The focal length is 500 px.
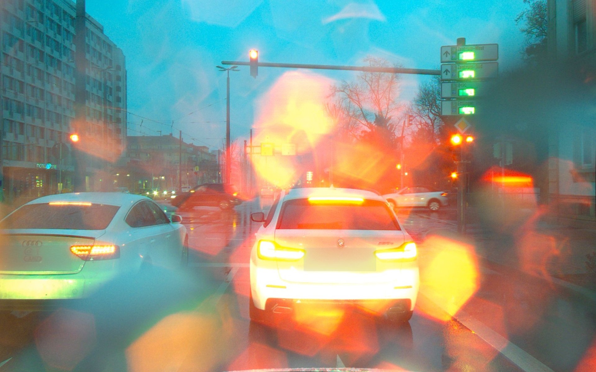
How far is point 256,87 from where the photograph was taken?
68.3 metres

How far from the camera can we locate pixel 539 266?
920 centimetres

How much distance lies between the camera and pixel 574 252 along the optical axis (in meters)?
10.6

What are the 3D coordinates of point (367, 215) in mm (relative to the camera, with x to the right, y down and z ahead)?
(628, 305, 4891)

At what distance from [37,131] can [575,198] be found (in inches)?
3030

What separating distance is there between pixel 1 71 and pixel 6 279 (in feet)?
240

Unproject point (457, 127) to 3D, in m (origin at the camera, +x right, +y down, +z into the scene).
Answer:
(5.10, -1.73, 16.49)

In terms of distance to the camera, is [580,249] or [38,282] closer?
[38,282]

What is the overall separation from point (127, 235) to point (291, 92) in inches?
2523

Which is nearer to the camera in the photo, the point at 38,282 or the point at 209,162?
the point at 38,282

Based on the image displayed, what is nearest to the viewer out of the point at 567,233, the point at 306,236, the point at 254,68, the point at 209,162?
the point at 306,236

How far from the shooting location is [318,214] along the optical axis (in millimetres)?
4927

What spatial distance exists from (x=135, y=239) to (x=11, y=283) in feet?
4.14

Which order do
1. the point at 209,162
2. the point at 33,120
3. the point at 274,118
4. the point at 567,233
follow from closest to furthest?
the point at 567,233 < the point at 209,162 < the point at 274,118 < the point at 33,120

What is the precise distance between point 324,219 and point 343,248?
0.32m

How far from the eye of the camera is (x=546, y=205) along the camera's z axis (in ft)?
51.6

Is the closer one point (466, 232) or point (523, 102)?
point (466, 232)

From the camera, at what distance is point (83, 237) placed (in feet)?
16.7

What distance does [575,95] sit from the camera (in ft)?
56.0

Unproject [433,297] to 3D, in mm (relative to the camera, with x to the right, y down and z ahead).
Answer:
(1247, 1045, 4792)

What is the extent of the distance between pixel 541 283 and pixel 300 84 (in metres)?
61.9

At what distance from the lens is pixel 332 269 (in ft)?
15.9

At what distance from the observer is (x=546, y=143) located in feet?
51.6
